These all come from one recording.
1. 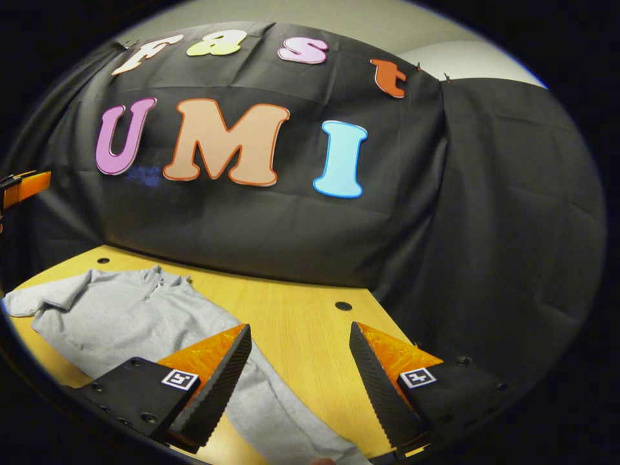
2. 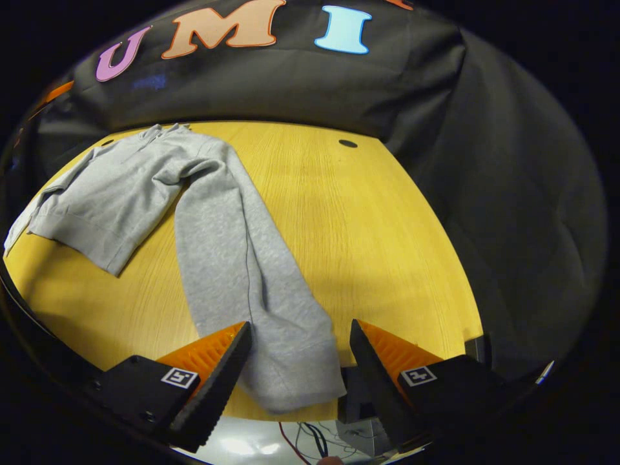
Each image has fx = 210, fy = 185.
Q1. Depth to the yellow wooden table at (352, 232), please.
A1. 286 mm

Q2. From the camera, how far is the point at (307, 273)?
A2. 226 mm

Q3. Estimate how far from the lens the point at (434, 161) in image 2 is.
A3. 642 mm

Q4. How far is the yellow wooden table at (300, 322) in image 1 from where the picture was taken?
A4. 476 mm

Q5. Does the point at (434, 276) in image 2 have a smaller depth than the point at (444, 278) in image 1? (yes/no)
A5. Yes

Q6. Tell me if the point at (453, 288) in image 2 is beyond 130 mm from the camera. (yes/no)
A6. Yes

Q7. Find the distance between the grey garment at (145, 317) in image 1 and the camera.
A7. 300 mm

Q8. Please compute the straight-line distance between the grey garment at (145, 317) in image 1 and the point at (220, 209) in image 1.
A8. 434 mm

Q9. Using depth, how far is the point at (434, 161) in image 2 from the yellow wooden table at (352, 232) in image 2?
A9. 630 mm

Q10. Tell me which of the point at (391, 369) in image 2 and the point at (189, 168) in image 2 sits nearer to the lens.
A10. The point at (391, 369) in image 2

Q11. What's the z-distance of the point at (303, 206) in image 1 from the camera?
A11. 662 mm

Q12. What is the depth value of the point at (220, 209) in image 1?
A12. 618 mm

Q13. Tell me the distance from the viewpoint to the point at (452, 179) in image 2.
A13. 590 mm

